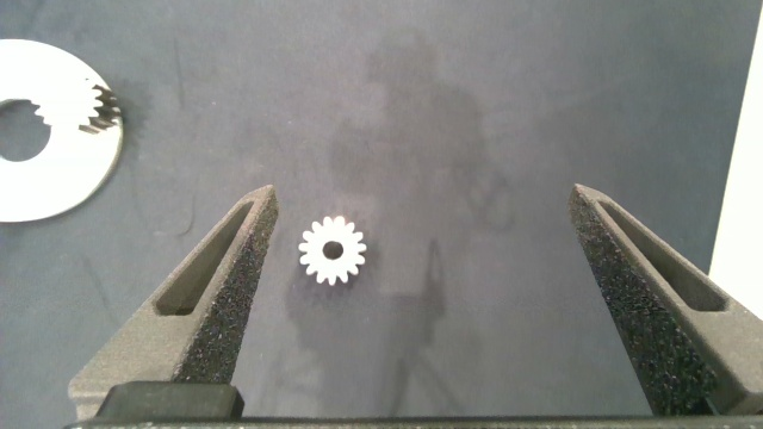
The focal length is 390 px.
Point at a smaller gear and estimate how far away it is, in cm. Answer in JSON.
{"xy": [332, 248], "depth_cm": 30.0}
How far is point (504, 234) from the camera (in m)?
0.341
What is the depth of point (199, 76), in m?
0.317
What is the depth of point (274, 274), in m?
0.315
